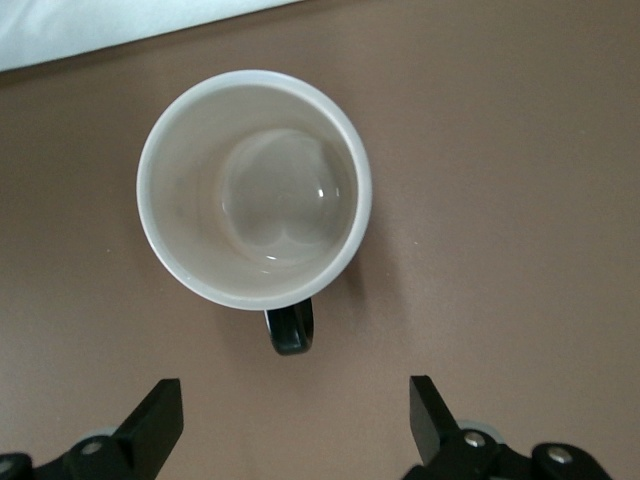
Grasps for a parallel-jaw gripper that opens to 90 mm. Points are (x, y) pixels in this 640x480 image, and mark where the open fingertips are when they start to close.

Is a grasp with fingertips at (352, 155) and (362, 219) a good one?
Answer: No

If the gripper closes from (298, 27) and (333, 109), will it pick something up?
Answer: No

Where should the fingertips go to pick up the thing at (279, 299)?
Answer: [[283, 135], [301, 73]]

